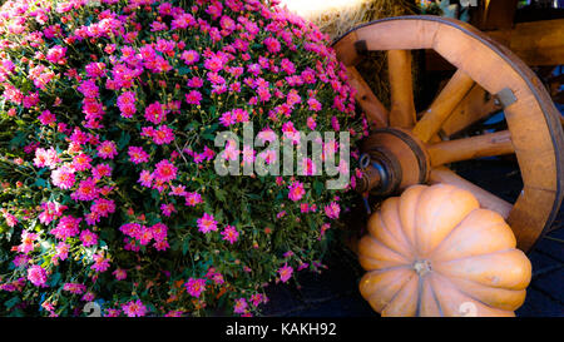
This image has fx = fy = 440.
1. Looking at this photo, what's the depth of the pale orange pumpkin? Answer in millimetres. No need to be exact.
Roughly 786 millimetres
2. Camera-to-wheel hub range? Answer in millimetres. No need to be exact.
Roughly 949 millimetres
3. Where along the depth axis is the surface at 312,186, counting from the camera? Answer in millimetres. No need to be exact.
Roughly 762 millimetres
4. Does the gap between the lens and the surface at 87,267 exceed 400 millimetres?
Yes
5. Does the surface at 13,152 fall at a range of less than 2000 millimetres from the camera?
Yes
